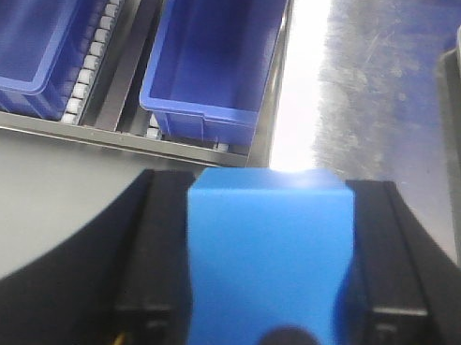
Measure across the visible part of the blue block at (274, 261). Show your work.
Actual span ≈ 3.1 cm
Opposite edges: (188, 261), (351, 262)
Span in the image = sqrt((351 - 188)^2 + (262 - 261)^2) = 163 px
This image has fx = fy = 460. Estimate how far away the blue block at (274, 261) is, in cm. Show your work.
Depth = focal length * actual span / span in the image = 460 * 3.1 / 163 = 8.7 cm
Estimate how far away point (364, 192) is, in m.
0.107
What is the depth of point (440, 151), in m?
0.321
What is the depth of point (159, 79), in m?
0.811
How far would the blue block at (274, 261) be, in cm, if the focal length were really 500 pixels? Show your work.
Depth = focal length * actual span / span in the image = 500 * 3.1 / 163 = 9.5 cm
